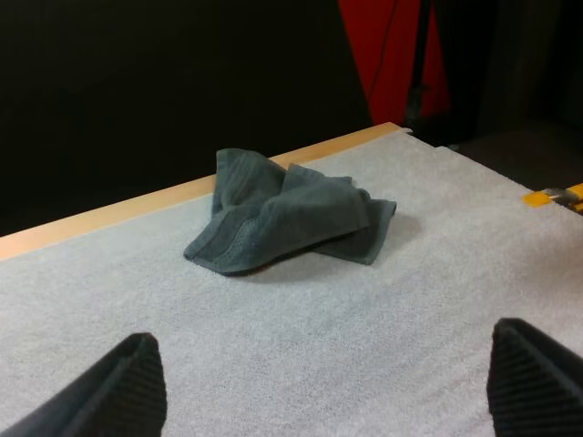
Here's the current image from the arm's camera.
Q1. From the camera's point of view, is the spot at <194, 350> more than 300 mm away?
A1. yes

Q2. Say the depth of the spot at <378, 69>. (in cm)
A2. I'd say 129.6 cm.

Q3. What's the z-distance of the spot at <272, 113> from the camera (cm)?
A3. That's 113.7 cm.

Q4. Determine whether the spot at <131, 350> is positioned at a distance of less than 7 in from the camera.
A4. yes

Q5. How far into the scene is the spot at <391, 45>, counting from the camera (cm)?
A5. Its depth is about 129.2 cm.

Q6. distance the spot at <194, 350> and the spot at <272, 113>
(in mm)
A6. About 680 mm.

